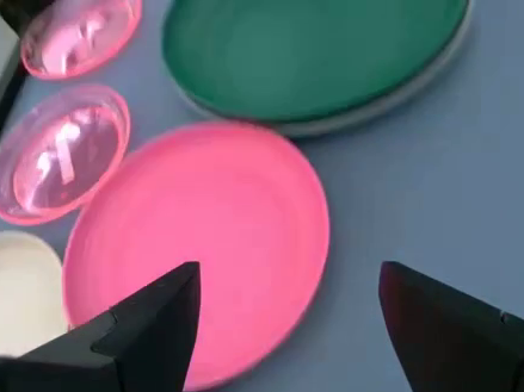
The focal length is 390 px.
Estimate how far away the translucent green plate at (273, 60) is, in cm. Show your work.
Real size: about 23.4 cm
Edges: (166, 61), (435, 61)
Size in the image = 435 - 166 = 269 px
Distance from the camera = focal length * real size / size in the image = 390 * 23.4 / 269 = 33.9 cm
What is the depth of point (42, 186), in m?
0.369
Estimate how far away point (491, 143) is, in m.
0.259
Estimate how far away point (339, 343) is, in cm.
22.9
